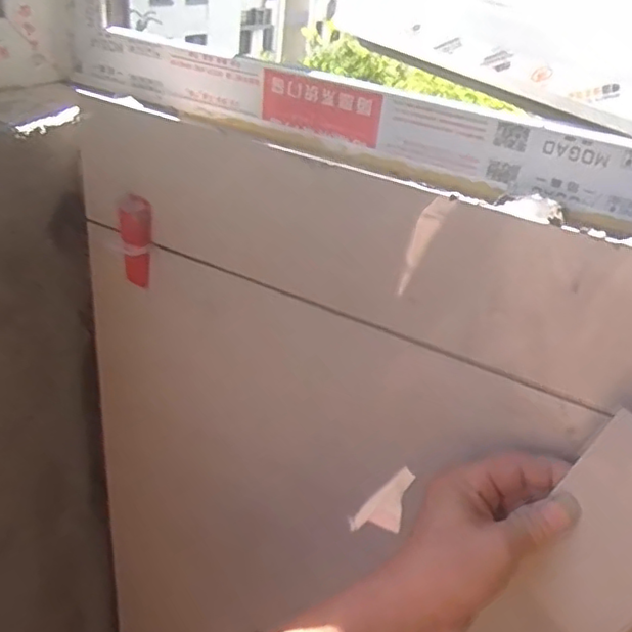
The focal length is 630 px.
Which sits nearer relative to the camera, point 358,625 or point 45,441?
point 358,625

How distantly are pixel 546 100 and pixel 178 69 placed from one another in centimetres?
28.1

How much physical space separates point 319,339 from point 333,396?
0.194 ft

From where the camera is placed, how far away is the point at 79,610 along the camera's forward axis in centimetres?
69.0

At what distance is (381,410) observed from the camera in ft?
1.861

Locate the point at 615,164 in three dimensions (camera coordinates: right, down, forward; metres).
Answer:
(0.178, -0.091, 0.378)

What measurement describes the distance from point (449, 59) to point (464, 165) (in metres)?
0.187

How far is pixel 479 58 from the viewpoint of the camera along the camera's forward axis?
1.761 ft

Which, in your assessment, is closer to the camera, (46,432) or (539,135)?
(539,135)

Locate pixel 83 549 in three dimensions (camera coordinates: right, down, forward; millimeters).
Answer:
(-249, 250, 679)

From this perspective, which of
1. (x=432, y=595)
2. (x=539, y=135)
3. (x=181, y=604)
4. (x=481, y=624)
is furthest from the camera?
(x=181, y=604)

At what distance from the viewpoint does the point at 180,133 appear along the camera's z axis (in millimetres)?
434

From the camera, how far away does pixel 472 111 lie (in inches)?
16.18

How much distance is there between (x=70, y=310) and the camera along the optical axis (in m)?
0.541

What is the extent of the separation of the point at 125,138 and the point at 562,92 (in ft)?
1.049

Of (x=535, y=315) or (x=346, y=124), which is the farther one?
(x=535, y=315)

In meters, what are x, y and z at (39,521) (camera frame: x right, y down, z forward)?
(-0.265, 0.197, 0.609)

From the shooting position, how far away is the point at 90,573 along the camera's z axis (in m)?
0.699

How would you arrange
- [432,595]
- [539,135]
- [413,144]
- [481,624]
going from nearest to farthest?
[432,595]
[539,135]
[413,144]
[481,624]

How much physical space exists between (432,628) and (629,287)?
1.508ft

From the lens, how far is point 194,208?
19.49 inches

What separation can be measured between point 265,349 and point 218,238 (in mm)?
101

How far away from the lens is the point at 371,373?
0.550 metres
